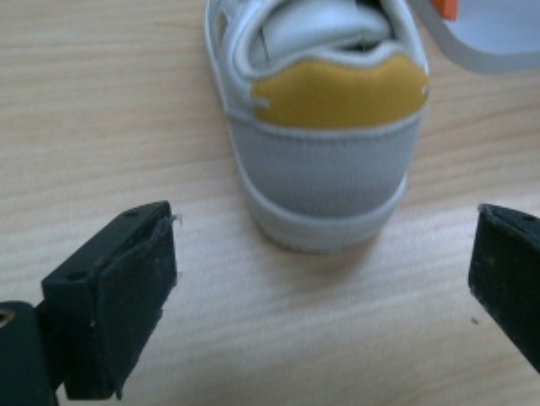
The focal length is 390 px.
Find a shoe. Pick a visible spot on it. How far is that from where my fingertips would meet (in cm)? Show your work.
Where the fingertips would meet: pixel (321, 224), depth ≈ 11.2 cm
Shoe: pixel (319, 65), depth ≈ 9.0 cm
Forward = object depth − fingertip depth = 9.0 − 11.2 = -2.2 cm
Right of the fingertips ≈ -0.3 cm
Down from the fingertips ≈ -3.8 cm
Distance = √(forward² + right² + down²) = √((-2.2)² + (-0.3)² + (-3.8)²) = 4.4 cm
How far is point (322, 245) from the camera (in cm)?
13.3
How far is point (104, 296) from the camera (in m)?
0.066
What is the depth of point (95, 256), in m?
0.070
